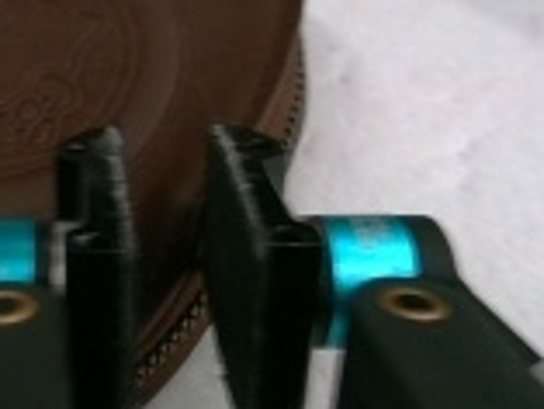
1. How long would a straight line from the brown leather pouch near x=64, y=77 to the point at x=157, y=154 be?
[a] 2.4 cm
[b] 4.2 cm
[a]
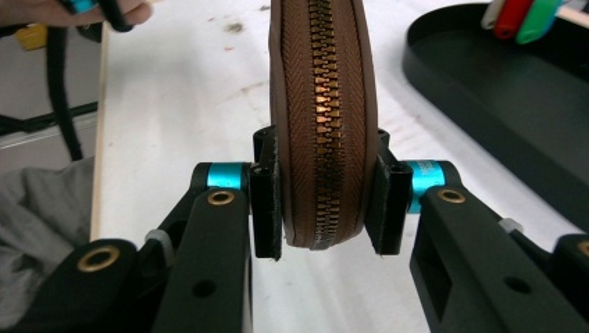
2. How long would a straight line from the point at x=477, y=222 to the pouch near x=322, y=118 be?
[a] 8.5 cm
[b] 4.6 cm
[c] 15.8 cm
[b]
